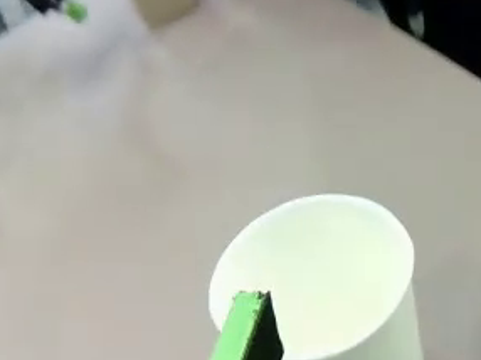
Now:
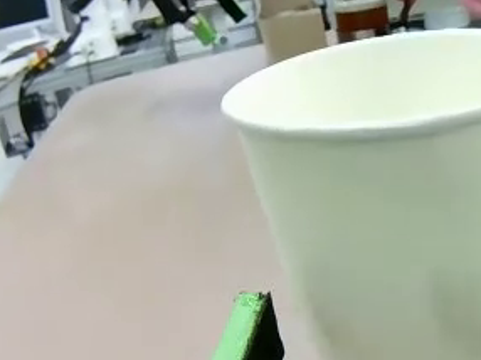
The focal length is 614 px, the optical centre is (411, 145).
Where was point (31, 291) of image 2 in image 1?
[25, 328]
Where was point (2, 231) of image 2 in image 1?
out of view
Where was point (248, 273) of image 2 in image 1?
[194, 275]
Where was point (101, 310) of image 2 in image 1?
[93, 334]
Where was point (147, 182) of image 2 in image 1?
[73, 183]
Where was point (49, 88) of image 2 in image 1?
out of view
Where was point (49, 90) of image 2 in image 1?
out of view
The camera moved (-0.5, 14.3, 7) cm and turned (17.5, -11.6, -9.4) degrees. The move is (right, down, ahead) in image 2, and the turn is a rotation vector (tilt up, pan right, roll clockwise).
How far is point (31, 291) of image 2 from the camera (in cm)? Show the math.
Match in image 1: (25, 328)
Lens distortion: too large to triangulate
Depth by eye ≈ 38.1 cm
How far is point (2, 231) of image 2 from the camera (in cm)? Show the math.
Match in image 1: out of view, so can't triangulate
Depth by eye ≈ 48.6 cm
